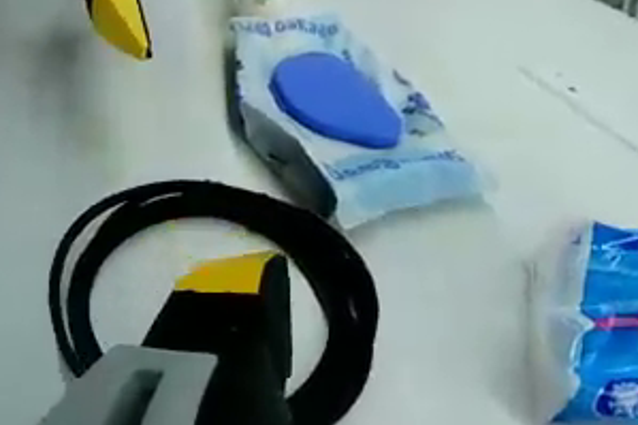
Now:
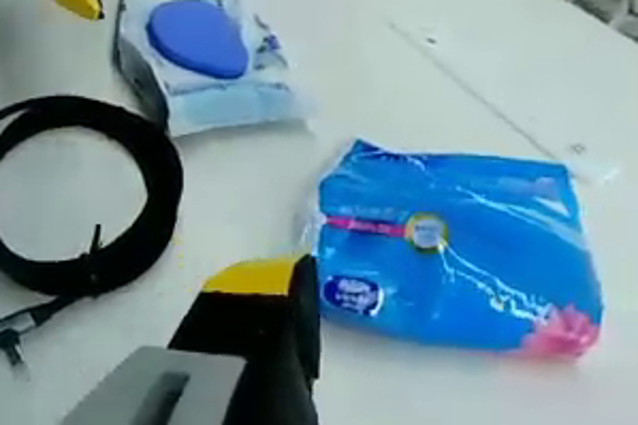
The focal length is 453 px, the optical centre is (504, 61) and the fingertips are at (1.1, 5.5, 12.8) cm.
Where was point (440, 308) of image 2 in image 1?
out of view
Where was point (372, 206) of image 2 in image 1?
[634, 298]
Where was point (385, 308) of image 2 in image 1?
out of view
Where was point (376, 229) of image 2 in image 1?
out of view
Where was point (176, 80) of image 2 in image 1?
[330, 156]
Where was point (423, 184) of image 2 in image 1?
out of view
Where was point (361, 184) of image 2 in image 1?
[624, 277]
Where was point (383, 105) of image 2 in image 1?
[553, 168]
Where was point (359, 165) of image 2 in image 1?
[619, 256]
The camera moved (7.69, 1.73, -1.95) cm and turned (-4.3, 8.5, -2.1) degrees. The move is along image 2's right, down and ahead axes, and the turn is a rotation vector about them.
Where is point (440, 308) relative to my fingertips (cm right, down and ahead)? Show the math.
Same point in image 1: out of view, so can't triangulate
Estimated depth ≈ 16.3 cm
Right of the camera ≈ -2.6 cm
Down from the camera ≈ 10.0 cm
From the fingertips = (right, down, depth) − fingertips = (-2.6, 10.0, 16.3) − (1.1, 5.5, 12.8) = (-3.7, 4.5, 3.5) cm
Would the fingertips close on that exact spot? no
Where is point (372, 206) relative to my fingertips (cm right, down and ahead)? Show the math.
Same point in image 1: (634, 298)
Lens distortion: too large to triangulate
Estimated depth ≈ 17.3 cm
Right of the camera ≈ -5.4 cm
Down from the camera ≈ 5.9 cm
From the fingertips = (right, down, depth) − fingertips = (-5.4, 5.9, 17.3) − (1.1, 5.5, 12.8) = (-6.5, 0.4, 4.5) cm
Would the fingertips close on that exact spot? no
